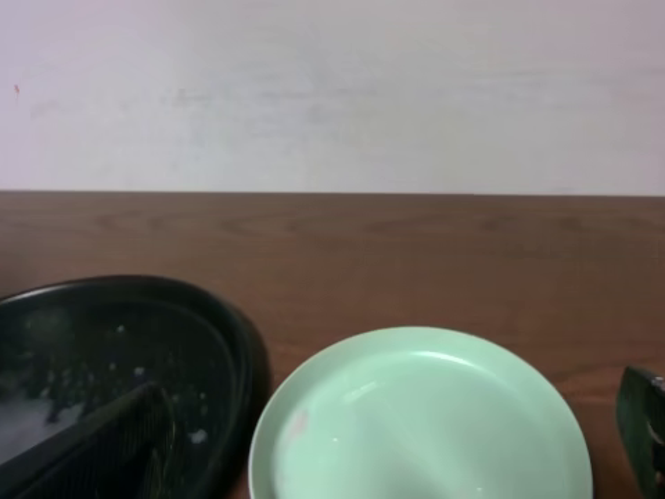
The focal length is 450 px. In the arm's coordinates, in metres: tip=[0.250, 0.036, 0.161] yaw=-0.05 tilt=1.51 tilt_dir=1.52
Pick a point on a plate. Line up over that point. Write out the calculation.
Plate: at (414, 415)
Where the gripper would land: below the picture
Gap right in the picture ≈ 0.010 m
Gap up in the picture ≈ 0.144 m
Picture right, in the arm's axes = (cos(yaw), sin(yaw)) = (cos(-0.05), sin(-0.05)) = (0.999, -0.050)
Picture up, in the arm's axes = (-sin(yaw), cos(yaw)) = (0.050, 0.999)
Move = gap right × picture right + gap up × picture up = 0.010 × (0.999, -0.050) + 0.144 × (0.050, 0.999) = (0.017, 0.143) m
Goal = tip + move = (0.250, 0.036) + (0.017, 0.143) = (0.267, 0.179) m
Distance to move = √(0.017² + 0.143²) = 0.144 m
Lined up to begin with (within 0.02 m)? 0.144 ≥ 0.02, so no
